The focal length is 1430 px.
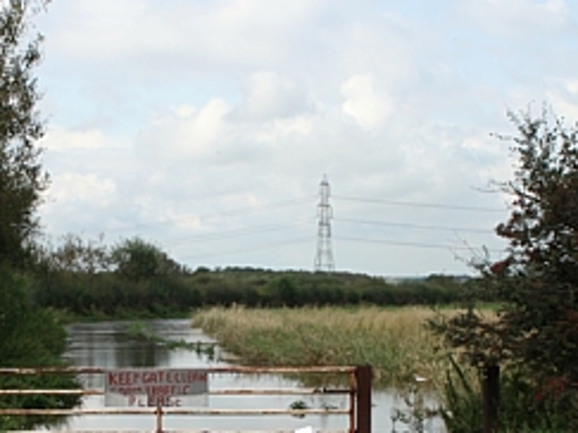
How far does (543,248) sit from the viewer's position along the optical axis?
17.9 meters

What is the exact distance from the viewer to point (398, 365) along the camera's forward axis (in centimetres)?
3274

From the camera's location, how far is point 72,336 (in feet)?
207

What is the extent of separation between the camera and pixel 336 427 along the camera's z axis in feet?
78.2

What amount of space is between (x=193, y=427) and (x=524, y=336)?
8486 mm

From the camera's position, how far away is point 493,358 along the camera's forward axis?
61.0ft

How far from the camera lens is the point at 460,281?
20263 millimetres

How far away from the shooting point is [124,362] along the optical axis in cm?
3983

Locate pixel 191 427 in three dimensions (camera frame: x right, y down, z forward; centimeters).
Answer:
(-173, 373, 2518)

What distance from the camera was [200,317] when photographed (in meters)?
72.5

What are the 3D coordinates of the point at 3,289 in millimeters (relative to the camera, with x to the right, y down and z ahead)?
(-6098, 1547, 30459)

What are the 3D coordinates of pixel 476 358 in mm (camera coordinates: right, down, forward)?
(2455, 1852, 18746)

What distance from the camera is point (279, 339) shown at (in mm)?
43197
